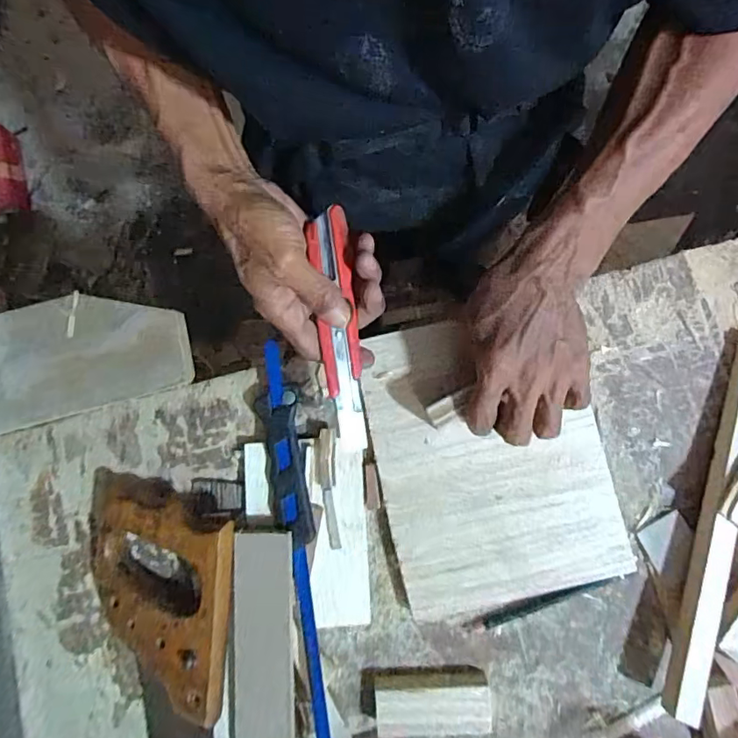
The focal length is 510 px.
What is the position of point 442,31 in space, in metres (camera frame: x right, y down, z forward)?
(0.035, -0.160, 0.218)

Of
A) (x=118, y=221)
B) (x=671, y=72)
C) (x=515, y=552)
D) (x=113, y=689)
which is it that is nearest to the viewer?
(x=671, y=72)

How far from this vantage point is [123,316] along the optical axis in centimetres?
44.8

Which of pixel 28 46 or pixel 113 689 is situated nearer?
pixel 113 689

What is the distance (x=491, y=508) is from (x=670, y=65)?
32.3 cm

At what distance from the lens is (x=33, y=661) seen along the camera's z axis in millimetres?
455

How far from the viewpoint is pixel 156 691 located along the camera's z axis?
42.5cm

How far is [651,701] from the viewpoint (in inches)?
15.99

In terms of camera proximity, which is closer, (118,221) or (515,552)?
(515,552)

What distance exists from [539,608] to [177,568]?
28.4cm

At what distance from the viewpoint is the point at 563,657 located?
0.416m

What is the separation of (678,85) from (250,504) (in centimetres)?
41.4

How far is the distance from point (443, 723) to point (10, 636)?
338 mm

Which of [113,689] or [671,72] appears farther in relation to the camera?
[113,689]

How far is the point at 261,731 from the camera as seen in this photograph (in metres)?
0.412

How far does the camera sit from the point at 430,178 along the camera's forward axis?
14.96 inches

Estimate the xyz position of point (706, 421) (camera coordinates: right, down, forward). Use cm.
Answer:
(27.4, 3.9, 40.7)

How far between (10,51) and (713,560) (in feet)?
6.512

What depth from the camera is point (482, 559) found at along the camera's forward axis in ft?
1.317

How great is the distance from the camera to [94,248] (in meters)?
1.358

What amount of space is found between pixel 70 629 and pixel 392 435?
0.971ft

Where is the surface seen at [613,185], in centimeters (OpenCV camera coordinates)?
(15.4, -11.6, 29.7)

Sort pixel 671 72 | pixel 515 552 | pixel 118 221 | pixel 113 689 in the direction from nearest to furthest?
pixel 671 72, pixel 515 552, pixel 113 689, pixel 118 221
